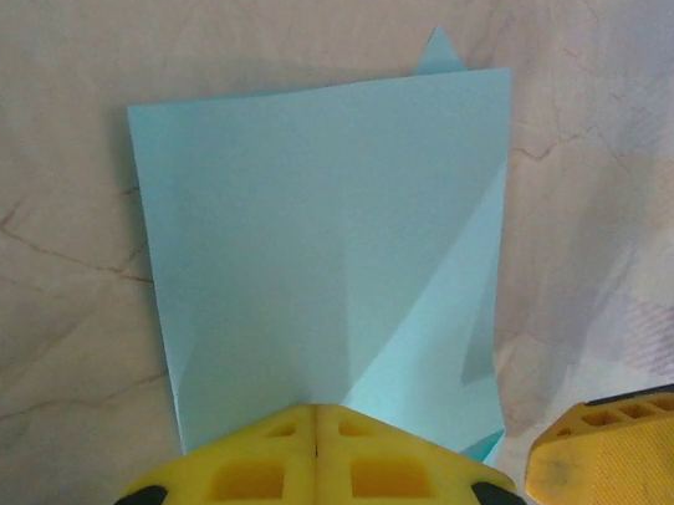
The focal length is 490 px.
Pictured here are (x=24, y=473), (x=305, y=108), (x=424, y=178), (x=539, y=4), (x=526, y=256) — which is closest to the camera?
(x=24, y=473)

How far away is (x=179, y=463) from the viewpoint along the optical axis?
6.9 cm

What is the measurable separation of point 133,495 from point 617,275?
259 mm

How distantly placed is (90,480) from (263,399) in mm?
28

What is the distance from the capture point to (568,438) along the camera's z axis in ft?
0.493

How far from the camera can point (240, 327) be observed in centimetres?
7.6

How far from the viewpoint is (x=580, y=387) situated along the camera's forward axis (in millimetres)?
243

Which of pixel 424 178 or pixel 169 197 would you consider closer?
pixel 169 197

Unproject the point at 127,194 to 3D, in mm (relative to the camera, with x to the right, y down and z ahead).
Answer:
(-27, -7, 61)

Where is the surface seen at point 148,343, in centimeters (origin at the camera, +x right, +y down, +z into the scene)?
(-2.6, 1.3, 6.7)

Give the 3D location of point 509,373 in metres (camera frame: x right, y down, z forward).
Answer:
(0.059, 0.041, 0.170)

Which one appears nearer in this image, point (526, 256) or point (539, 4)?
point (539, 4)

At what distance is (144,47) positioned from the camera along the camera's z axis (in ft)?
0.194

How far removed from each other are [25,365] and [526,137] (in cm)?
13.7

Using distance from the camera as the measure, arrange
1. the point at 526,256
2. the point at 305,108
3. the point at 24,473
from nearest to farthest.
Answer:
1. the point at 24,473
2. the point at 305,108
3. the point at 526,256

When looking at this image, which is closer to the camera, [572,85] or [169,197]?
[169,197]

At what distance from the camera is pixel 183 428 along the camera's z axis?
0.074 m

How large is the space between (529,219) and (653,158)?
159 millimetres

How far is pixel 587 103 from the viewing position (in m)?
0.177

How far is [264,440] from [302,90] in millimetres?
56

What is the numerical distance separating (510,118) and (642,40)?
0.412 ft

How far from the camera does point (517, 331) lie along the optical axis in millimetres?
169

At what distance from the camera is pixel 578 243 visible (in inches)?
7.84
